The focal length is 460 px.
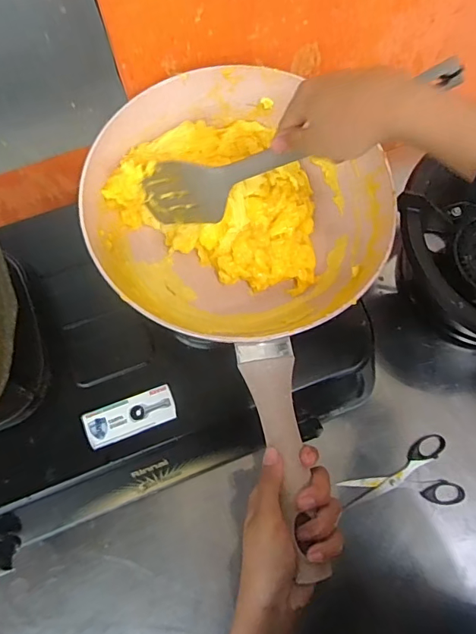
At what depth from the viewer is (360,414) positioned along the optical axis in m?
0.603

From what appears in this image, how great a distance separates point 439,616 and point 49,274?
0.591 meters

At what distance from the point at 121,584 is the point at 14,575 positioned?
12.7 cm

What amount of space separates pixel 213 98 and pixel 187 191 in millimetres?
141

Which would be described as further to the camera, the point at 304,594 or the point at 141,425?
the point at 141,425

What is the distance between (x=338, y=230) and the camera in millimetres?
519

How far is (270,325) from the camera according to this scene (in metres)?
0.461

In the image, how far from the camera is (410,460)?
58.6cm

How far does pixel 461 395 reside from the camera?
24.01 inches

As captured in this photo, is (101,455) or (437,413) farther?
(437,413)

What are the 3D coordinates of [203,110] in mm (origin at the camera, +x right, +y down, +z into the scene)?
(-39, -238, 525)

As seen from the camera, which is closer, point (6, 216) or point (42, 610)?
point (42, 610)

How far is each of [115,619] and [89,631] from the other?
0.098 ft

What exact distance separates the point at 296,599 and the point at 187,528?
256mm

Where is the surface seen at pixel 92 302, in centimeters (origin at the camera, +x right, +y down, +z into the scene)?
(-16.7, -1.6, 53.0)

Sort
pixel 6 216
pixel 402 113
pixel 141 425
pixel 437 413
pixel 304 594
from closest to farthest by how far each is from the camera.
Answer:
1. pixel 402 113
2. pixel 304 594
3. pixel 141 425
4. pixel 437 413
5. pixel 6 216

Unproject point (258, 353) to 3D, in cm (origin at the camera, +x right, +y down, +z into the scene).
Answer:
(2.0, 3.6, 44.3)

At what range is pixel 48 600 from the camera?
0.538m

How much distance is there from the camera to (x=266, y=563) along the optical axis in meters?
0.330

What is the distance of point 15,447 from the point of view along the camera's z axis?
1.583 ft

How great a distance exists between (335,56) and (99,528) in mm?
653

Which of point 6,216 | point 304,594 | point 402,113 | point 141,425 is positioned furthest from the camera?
point 6,216

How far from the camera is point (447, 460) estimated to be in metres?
0.587
